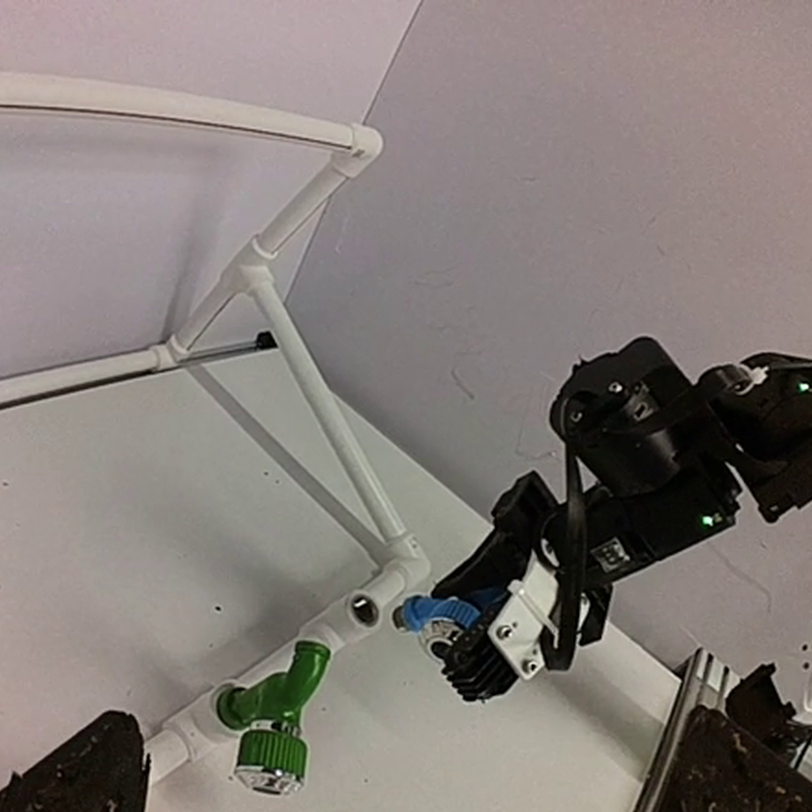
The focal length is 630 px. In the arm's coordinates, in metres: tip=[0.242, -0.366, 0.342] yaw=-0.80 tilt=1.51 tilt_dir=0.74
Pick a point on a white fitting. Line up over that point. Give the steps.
White fitting: pixel (373, 602)
Where the gripper would land: below the picture
Offset right in the picture ≈ 0.087 m
Offset up in the picture ≈ 0.310 m
Picture right, in the arm's axes = (cos(yaw), sin(yaw)) = (cos(-0.80), sin(-0.80)) = (0.697, -0.717)
Picture up, in the arm's axes = (-sin(yaw), cos(yaw)) = (0.717, 0.697)
Move = offset right × picture right + offset up × picture up = 0.087 × (0.697, -0.717) + 0.310 × (0.717, 0.697) = (0.283, 0.154) m
New position = tip + move = (0.242, -0.366) + (0.283, 0.154) = (0.525, -0.212) m
Distance to move = √(0.283² + 0.154²) = 0.322 m
Lined up to begin with (within 0.02 m)? 0.322 ≥ 0.02, so no
